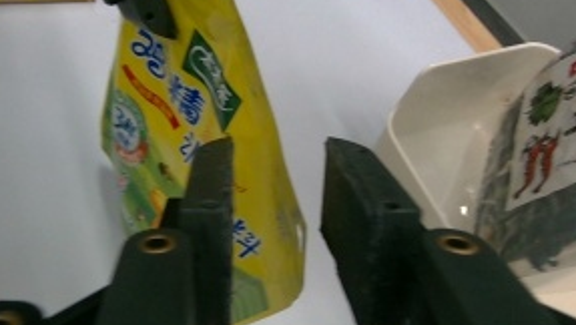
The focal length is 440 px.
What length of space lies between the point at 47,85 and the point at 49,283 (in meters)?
0.153

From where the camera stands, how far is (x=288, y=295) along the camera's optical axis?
174 mm

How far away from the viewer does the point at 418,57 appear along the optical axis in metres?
0.436

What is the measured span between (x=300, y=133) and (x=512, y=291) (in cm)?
29.3

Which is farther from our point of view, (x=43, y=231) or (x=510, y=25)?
(x=510, y=25)

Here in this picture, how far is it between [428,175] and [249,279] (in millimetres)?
224

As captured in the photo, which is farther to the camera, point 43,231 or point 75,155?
point 75,155

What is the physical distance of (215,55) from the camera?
136mm

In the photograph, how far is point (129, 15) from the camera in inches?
5.70

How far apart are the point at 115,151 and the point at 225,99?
0.105 meters

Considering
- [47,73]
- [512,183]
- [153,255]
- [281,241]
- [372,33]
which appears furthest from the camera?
[372,33]

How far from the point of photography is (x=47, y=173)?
0.279m

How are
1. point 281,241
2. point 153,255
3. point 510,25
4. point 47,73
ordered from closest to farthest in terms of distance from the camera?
point 153,255
point 281,241
point 47,73
point 510,25

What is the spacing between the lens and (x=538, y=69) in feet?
1.133

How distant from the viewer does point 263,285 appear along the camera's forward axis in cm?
17.6

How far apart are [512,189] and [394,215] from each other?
23.1cm

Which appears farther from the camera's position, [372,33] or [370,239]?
[372,33]

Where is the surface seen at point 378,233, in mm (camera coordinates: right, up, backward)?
(15, -12, -77)

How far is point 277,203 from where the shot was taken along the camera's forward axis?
0.152 m

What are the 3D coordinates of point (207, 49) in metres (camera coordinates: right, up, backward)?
(-0.026, 0.037, -0.137)

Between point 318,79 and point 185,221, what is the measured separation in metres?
0.328

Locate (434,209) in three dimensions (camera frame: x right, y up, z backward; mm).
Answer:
(91, -30, -288)

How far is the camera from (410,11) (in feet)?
1.549
